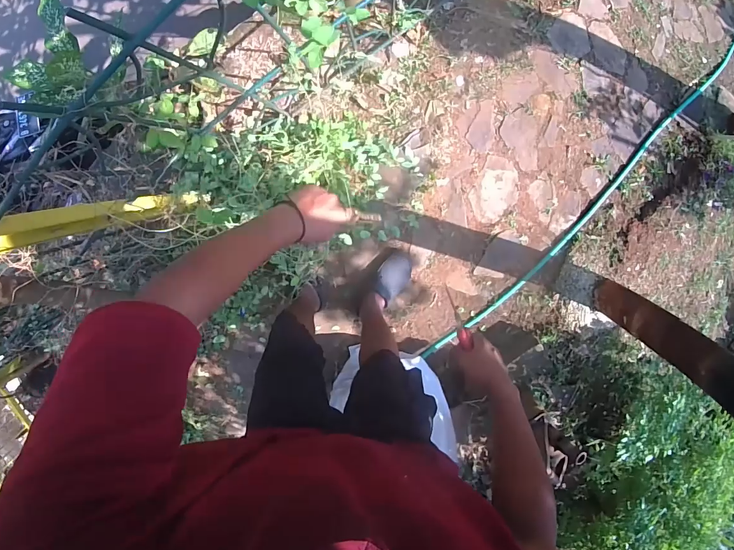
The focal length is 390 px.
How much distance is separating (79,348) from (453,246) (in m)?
1.24

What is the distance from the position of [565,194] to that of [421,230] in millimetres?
558

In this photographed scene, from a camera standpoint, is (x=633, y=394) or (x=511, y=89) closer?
(x=511, y=89)

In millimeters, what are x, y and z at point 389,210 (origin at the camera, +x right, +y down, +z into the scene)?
(77, -212, 1297)

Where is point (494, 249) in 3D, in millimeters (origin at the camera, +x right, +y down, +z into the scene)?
(455, -86, 1339)

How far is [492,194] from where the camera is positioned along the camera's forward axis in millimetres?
1302

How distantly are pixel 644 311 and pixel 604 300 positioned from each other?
0.22 metres

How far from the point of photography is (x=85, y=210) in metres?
0.66

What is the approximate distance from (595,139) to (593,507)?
1.65m

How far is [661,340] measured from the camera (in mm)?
807

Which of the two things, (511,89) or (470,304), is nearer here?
(511,89)

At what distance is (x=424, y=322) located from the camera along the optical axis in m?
1.43

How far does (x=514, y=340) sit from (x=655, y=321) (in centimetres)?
60.8

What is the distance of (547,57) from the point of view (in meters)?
1.15

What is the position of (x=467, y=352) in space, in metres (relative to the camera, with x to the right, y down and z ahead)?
(0.172, 0.130, 0.640)

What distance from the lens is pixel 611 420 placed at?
1406 millimetres

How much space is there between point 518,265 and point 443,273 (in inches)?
11.41

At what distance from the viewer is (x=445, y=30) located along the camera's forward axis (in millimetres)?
1113

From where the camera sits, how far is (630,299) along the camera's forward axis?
1.02 meters

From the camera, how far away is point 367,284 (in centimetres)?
137.5
